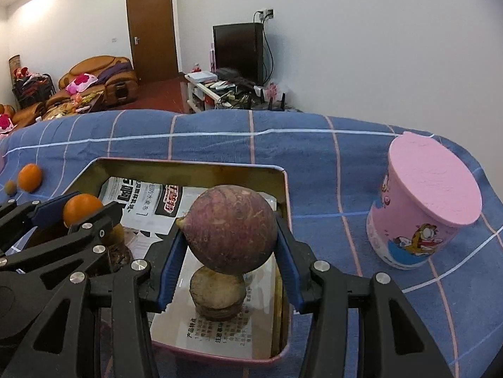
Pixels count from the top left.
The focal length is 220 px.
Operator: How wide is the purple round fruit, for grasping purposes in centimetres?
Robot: 4.4
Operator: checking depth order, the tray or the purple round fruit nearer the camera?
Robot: purple round fruit
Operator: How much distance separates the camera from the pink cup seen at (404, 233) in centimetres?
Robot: 11.4
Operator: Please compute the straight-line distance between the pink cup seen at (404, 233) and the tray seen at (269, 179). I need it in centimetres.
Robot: 12.7
